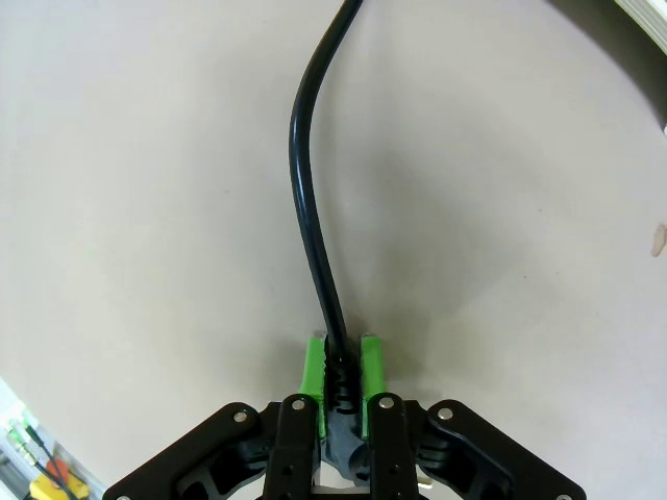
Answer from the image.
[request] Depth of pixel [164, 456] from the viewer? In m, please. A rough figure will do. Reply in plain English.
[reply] The depth of pixel [164, 456] is 0.08 m.
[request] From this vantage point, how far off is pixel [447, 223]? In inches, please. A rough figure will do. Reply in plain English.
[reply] The estimated depth of pixel [447, 223] from the camera is 6 in.
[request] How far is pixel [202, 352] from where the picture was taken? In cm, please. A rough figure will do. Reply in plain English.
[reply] Relative to the camera, pixel [202, 352] sits at a depth of 17 cm.
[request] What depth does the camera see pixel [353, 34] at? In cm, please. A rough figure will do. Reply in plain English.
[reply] The distance between the lens and pixel [353, 34] is 13 cm.
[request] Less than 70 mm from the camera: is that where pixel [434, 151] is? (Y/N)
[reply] N
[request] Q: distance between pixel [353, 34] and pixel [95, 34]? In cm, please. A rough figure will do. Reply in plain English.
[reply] The distance separating pixel [353, 34] and pixel [95, 34] is roughly 14 cm.
